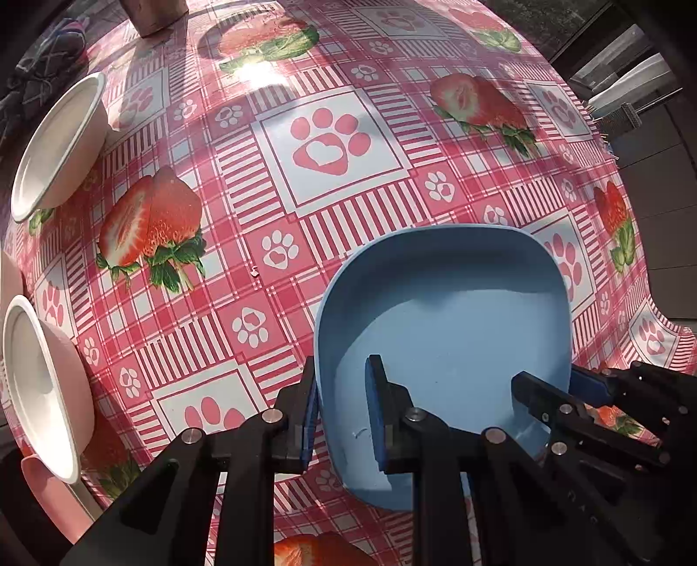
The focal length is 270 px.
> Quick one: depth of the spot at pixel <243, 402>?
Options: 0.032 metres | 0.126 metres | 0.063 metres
0.126 metres
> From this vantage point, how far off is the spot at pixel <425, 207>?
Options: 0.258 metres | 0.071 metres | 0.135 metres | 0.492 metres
0.135 metres
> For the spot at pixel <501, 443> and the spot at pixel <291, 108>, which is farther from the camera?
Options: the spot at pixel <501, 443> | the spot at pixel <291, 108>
the spot at pixel <291, 108>
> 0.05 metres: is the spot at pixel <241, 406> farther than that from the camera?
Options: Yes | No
Yes
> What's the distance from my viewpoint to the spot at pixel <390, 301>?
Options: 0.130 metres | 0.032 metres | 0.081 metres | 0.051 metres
0.130 metres
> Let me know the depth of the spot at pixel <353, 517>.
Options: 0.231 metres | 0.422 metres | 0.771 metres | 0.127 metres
0.127 metres
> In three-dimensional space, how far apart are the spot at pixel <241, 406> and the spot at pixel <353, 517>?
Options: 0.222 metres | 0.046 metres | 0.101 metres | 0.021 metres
0.101 metres
